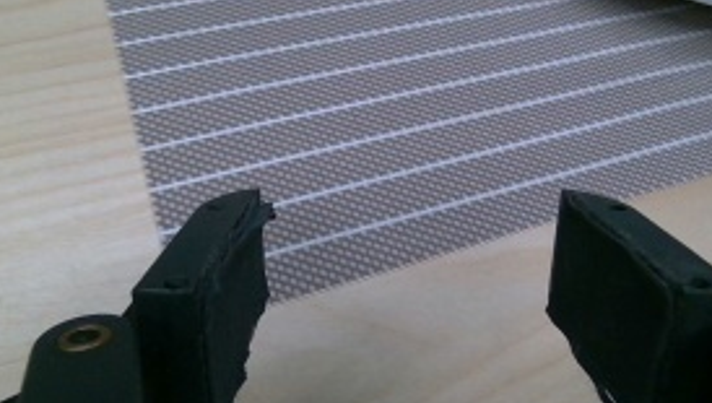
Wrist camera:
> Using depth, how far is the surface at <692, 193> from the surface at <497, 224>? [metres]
Approximately 0.06 meters.
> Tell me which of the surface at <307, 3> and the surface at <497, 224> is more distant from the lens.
the surface at <307, 3>
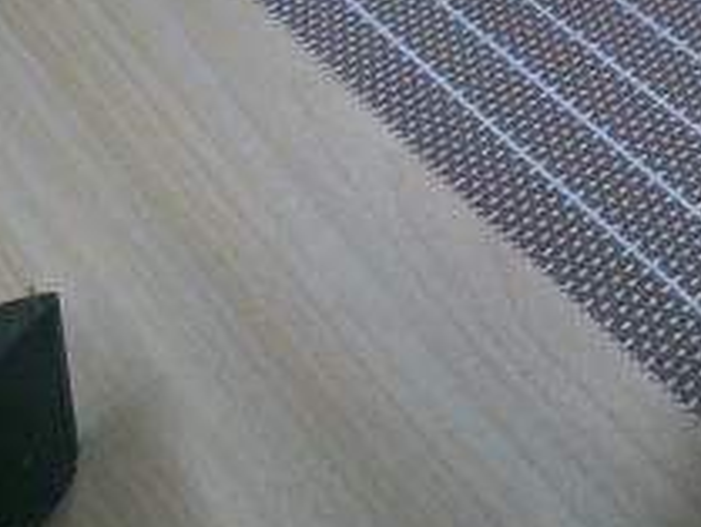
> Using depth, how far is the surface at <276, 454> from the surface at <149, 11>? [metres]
Approximately 0.08 meters.
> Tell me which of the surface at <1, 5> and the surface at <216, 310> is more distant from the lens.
the surface at <1, 5>
